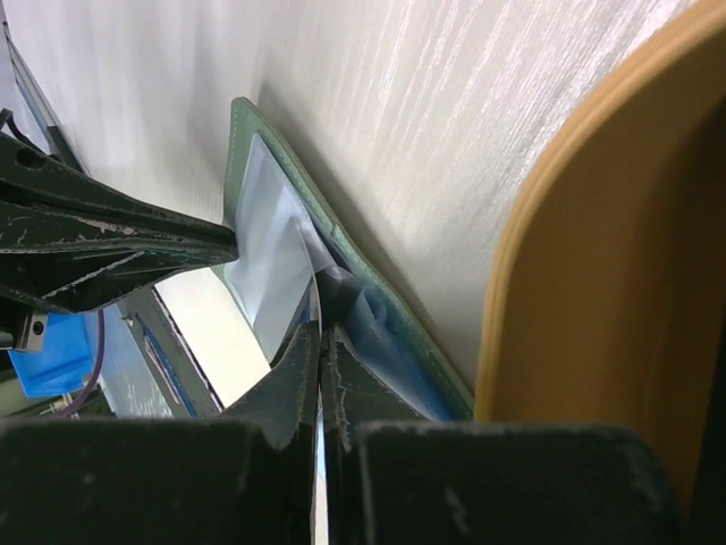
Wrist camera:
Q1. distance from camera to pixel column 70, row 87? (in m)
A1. 0.382

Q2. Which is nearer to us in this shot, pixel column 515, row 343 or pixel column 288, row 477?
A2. pixel column 288, row 477

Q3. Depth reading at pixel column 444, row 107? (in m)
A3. 0.110

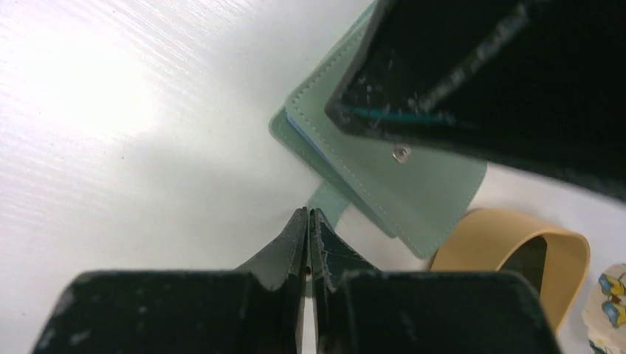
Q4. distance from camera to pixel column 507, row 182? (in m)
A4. 0.218

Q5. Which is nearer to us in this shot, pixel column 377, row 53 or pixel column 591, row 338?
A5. pixel column 377, row 53

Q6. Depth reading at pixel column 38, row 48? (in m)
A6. 0.104

